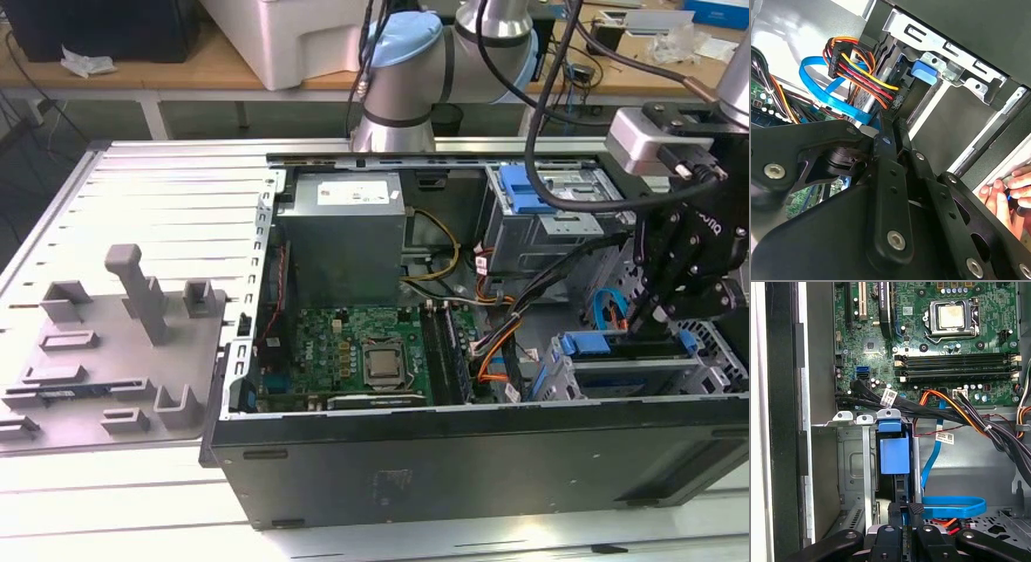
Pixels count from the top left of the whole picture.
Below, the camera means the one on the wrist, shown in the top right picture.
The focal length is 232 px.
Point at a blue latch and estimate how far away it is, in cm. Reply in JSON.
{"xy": [927, 70], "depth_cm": 14.5}
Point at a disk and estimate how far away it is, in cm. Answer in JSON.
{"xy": [901, 87], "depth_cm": 15.2}
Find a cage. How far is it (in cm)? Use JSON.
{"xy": [963, 76], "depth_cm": 15.3}
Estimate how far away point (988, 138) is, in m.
0.164
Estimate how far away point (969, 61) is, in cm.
13.5
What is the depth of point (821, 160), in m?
0.112
